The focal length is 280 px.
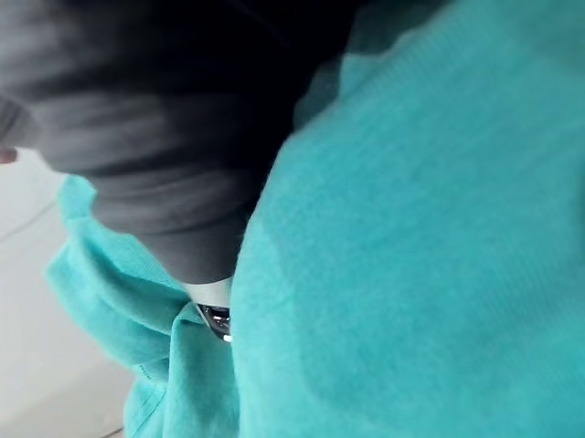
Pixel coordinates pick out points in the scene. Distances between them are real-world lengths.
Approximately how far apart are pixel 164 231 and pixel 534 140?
0.239 ft

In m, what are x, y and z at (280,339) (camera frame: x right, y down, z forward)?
(-0.001, 0.024, 0.061)

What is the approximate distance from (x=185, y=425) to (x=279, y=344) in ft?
0.189

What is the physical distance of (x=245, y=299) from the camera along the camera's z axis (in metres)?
0.065

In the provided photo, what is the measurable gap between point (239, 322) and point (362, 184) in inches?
1.72

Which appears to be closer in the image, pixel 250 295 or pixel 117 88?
pixel 117 88

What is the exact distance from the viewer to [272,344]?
0.062 m

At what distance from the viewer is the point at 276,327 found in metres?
0.061

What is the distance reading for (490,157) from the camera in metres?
0.048

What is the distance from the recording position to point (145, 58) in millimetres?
41

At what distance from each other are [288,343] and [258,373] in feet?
0.046

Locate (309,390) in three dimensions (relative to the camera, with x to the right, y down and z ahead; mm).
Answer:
(5, 34, 58)

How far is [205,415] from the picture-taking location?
0.092 m

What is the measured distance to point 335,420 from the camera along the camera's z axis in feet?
0.185

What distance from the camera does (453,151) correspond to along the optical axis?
0.162ft

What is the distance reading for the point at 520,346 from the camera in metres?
0.051

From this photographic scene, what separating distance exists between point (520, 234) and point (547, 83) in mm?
26

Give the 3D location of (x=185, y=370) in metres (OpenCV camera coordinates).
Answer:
(-0.034, 0.048, 0.093)
